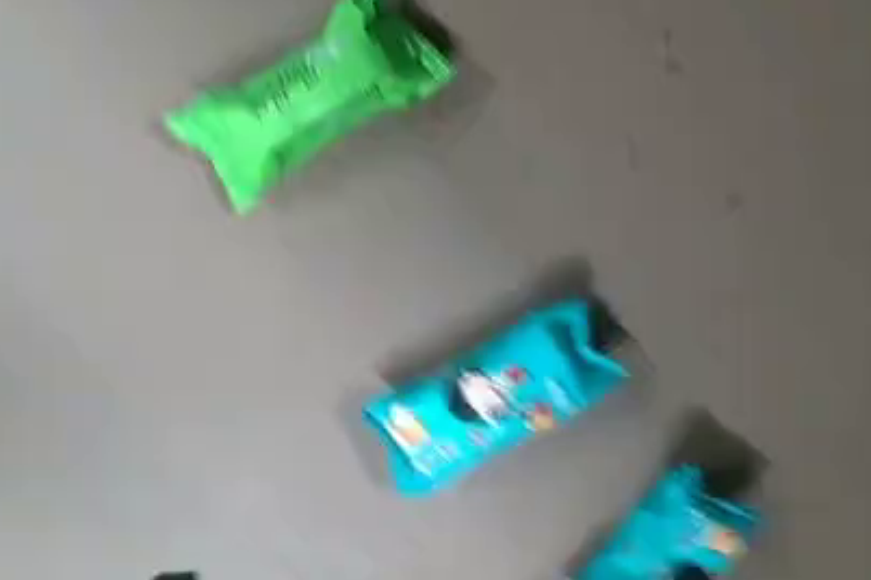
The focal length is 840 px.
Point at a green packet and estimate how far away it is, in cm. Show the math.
Pixel: (375, 63)
Endpoints: (212, 166), (415, 22)
Apparent size = √((415 − 212)² + (166 − 22)²) = 249 px
Actual size ≈ 11.8 cm
Depth = focal length × actual size / apparent size = 840 × 11.8 / 249 = 39.8 cm
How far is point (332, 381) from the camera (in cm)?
45.1
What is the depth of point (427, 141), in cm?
42.4
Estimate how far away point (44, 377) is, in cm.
44.6
